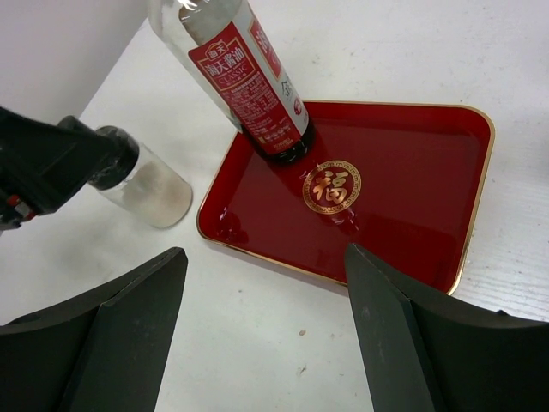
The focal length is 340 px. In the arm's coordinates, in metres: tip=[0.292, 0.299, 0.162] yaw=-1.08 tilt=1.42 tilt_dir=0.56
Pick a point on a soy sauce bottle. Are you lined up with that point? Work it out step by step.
Soy sauce bottle: at (249, 73)
Where the gripper would land if it went straight down: (347, 316)
Gap right in the image ≈ -0.020 m
Gap up in the image ≈ 0.145 m
Image right, in the arm's axes = (cos(yaw), sin(yaw)) = (cos(-1.08), sin(-1.08)) = (0.471, -0.882)
Image up, in the arm's axes = (-sin(yaw), cos(yaw)) = (0.882, 0.471)
Move = gap right * image right + gap up * image up = -0.020 * (0.471, -0.882) + 0.145 * (0.882, 0.471) = (0.118, 0.086) m
Target = tip + move = (0.292, 0.299) + (0.118, 0.086) = (0.410, 0.385) m
Length of the move = sqrt(0.118^2 + 0.086^2) = 0.146 m
Lined up (within 0.02 m)? 0.146 >= 0.02, so no
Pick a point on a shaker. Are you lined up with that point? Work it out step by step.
Shaker: at (150, 184)
Where the gripper would land if it went straight down: (347, 316)
Gap right in the image ≈ -0.166 m
Gap up in the image ≈ 0.132 m
Image right, in the arm's axes = (cos(yaw), sin(yaw)) = (cos(-1.08), sin(-1.08)) = (0.471, -0.882)
Image up, in the arm's axes = (-sin(yaw), cos(yaw)) = (0.882, 0.471)
Move = gap right * image right + gap up * image up = -0.166 * (0.471, -0.882) + 0.132 * (0.882, 0.471) = (0.038, 0.209) m
Target = tip + move = (0.292, 0.299) + (0.038, 0.209) = (0.330, 0.508) m
Length of the move = sqrt(0.038^2 + 0.209^2) = 0.212 m
Lined up (within 0.02 m)? 0.212 >= 0.02, so no
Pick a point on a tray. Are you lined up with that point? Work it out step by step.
Tray: at (403, 172)
Where the gripper would land if it went straight down: (347, 316)
Gap right in the image ≈ 0.064 m
Gap up in the image ≈ 0.111 m
Image right, in the arm's axes = (cos(yaw), sin(yaw)) = (cos(-1.08), sin(-1.08)) = (0.471, -0.882)
Image up, in the arm's axes = (-sin(yaw), cos(yaw)) = (0.882, 0.471)
Move = gap right * image right + gap up * image up = 0.064 * (0.471, -0.882) + 0.111 * (0.882, 0.471) = (0.128, -0.004) m
Target = tip + move = (0.292, 0.299) + (0.128, -0.004) = (0.420, 0.295) m
Length of the move = sqrt(0.128^2 + (-0.004)^2) = 0.128 m
Lined up (within 0.02 m)? 0.128 >= 0.02, so no
